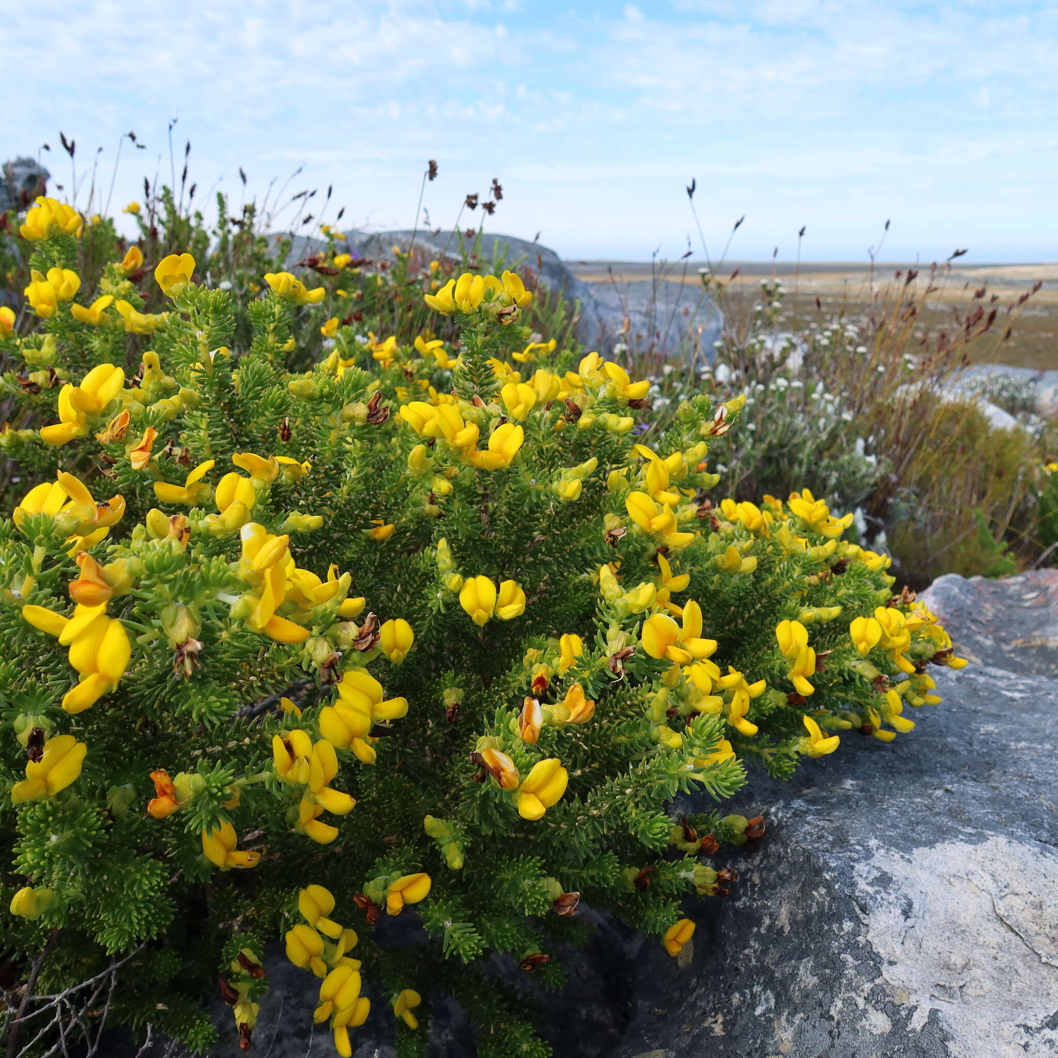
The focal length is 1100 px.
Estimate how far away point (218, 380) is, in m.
1.022
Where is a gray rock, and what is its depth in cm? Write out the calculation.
Position in the image: (596, 302)
Endpoints: (348, 233), (716, 338)
Span in pixels = √((716 − 348)² + (338 − 233)²) = 383 px
Physical span ≈ 110.0 cm
Distance from the camera = focal length × physical span / span in pixels = 1100 × 110.0 / 383 = 315.9 cm
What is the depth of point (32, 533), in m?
0.866
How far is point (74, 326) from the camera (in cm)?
113.3
